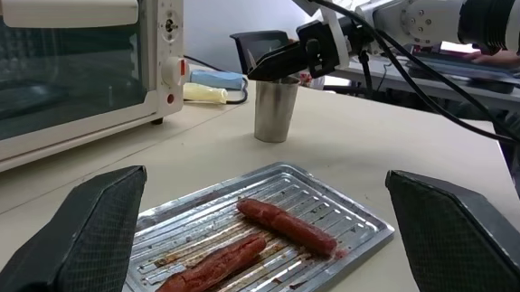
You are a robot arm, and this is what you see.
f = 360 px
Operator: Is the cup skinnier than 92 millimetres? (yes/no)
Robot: yes
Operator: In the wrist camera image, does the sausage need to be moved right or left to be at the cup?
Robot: right
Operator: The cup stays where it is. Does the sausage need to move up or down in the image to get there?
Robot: up
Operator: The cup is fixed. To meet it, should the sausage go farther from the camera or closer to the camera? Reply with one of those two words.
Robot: farther
